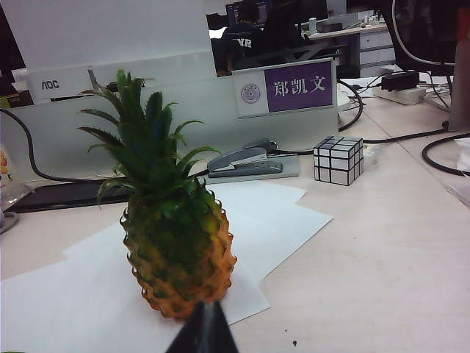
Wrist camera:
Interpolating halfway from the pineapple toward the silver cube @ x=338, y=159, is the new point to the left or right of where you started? Right
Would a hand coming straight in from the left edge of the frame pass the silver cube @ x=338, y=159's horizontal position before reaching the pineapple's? No
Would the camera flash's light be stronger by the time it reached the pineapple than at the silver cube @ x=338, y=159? Yes
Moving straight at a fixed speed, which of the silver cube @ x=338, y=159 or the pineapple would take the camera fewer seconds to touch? The pineapple
